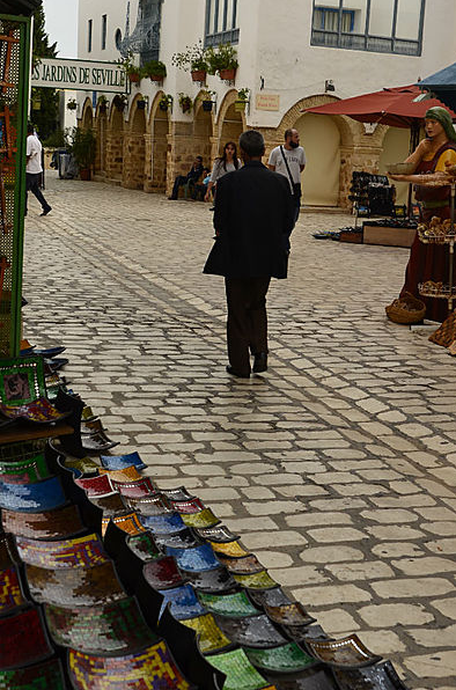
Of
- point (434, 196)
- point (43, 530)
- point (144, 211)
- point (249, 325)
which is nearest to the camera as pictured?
point (43, 530)

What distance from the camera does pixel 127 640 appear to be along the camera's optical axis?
8.91 feet

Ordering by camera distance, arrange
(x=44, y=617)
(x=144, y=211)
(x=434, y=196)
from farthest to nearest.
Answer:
(x=144, y=211) → (x=434, y=196) → (x=44, y=617)

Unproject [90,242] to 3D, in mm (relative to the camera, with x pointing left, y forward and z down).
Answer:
(2314, 17004, -1730)

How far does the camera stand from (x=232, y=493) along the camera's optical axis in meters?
5.17

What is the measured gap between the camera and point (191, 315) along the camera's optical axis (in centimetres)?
1027

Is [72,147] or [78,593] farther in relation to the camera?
[72,147]

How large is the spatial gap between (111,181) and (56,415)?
37150 millimetres

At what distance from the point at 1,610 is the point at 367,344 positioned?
6840mm

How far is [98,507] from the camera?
3.37m

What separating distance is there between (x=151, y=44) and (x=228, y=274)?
28.6 metres

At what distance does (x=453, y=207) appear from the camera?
9289 millimetres

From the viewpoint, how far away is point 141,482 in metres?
4.47

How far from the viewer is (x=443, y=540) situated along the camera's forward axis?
4713 millimetres

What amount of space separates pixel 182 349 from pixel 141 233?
10.8 metres

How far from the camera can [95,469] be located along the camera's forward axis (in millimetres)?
4088

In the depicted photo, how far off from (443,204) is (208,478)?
5.09 metres

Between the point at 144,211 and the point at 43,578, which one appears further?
the point at 144,211

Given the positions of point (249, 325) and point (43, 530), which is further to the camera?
point (249, 325)

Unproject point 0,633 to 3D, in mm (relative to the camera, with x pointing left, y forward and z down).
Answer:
(578, 2552, 734)

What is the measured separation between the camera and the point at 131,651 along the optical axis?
2.65 meters

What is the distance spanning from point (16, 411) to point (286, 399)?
3524mm

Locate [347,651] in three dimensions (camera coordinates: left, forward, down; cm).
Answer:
(-41, 336, 104)
